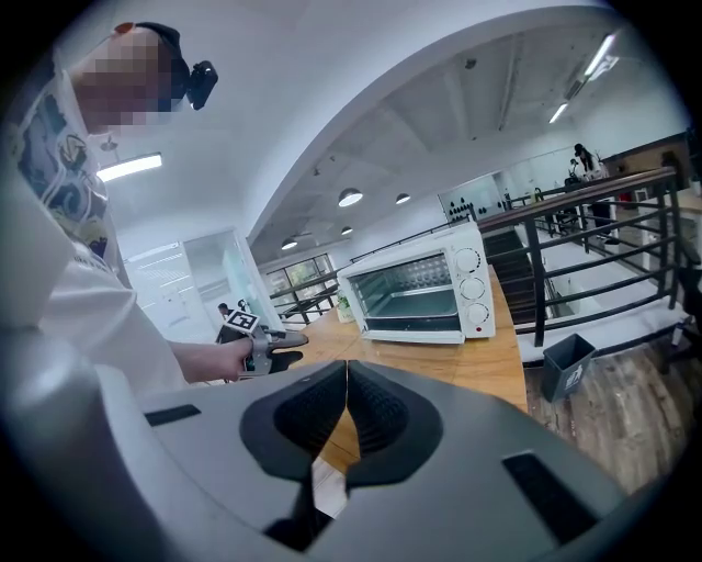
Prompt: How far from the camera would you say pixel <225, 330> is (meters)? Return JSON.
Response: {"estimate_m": 0.287}

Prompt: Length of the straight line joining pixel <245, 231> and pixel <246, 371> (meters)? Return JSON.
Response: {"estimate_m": 3.167}

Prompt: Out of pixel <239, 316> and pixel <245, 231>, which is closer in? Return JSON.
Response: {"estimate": "pixel <239, 316>"}

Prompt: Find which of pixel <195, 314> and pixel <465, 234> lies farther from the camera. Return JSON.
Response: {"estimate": "pixel <195, 314>"}

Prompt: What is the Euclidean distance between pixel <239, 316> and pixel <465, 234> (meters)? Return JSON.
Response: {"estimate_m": 0.506}

